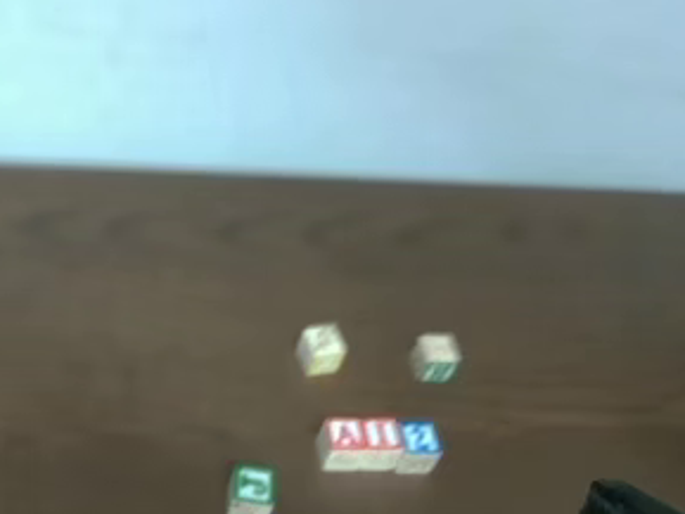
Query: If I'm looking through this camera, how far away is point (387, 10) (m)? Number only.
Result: 0.819
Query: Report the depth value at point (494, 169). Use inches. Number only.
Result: 39.3
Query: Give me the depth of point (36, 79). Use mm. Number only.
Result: 766
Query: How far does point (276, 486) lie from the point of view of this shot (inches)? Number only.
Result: 23.7
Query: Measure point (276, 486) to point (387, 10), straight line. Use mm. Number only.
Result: 497
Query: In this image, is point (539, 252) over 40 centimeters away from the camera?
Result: yes
